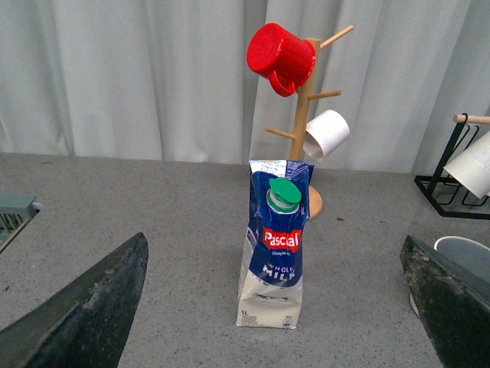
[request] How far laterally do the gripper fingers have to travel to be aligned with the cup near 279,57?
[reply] right: 3.6 cm
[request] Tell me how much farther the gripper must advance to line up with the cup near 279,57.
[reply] 33.9 cm
